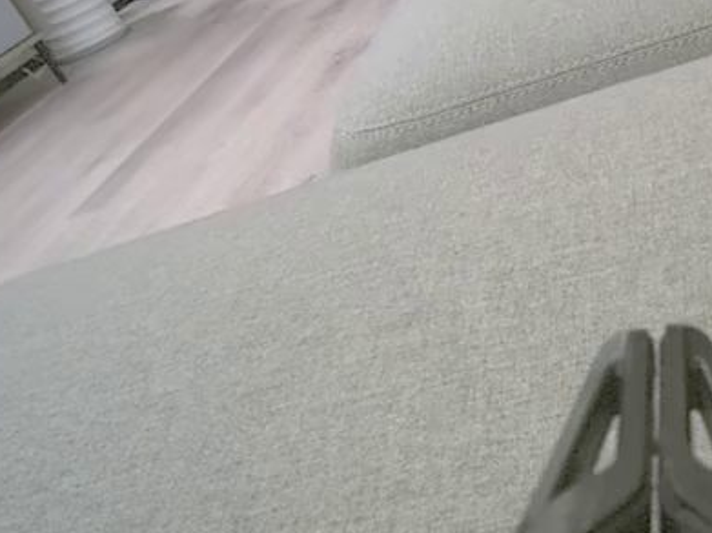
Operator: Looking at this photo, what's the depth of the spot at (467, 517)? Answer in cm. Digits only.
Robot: 20.2
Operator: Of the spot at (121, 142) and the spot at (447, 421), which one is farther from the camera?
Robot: spot at (121, 142)
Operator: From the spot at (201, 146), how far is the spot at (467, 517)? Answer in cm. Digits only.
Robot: 184.0
